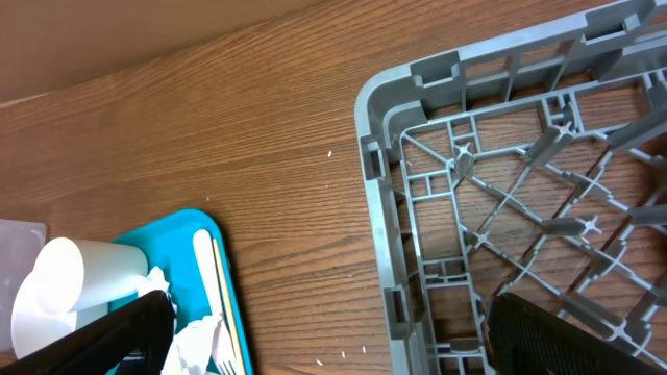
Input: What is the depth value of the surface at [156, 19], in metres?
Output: 0.377
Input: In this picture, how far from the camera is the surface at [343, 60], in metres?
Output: 0.342
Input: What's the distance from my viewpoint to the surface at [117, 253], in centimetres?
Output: 36.4
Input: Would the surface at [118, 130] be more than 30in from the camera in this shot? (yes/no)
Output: No.
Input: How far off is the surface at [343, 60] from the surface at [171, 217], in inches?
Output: 9.9
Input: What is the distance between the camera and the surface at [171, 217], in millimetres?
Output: 377
